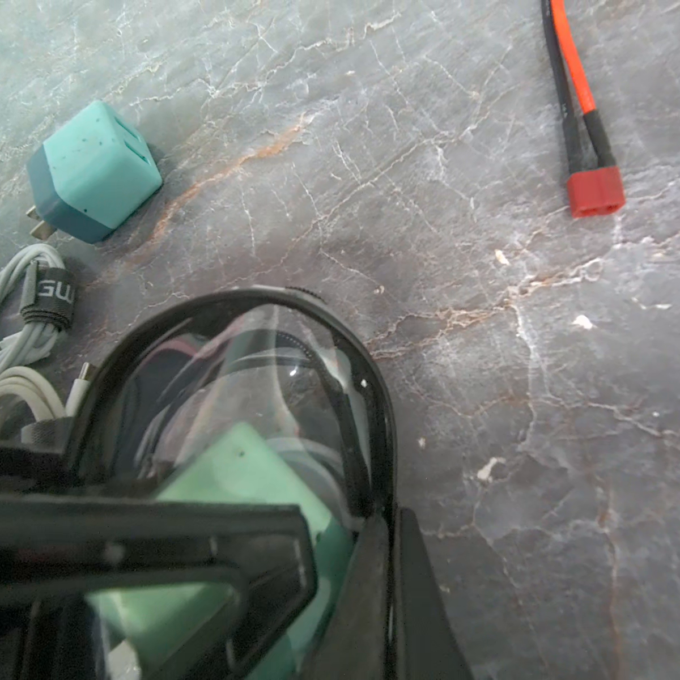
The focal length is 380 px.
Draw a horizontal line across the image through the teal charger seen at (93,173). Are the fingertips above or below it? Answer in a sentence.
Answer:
In the image, the fingertips are below the teal charger seen at (93,173).
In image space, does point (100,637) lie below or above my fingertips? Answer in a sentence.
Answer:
Point (100,637) appears below the fingertips in the frame.
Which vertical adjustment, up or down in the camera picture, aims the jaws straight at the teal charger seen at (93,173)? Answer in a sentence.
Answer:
It has to go up to point at the teal charger seen at (93,173).
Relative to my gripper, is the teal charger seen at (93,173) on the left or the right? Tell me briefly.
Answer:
The teal charger seen at (93,173)? left.
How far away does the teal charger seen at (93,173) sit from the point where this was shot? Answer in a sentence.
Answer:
It's 0.159 metres away.
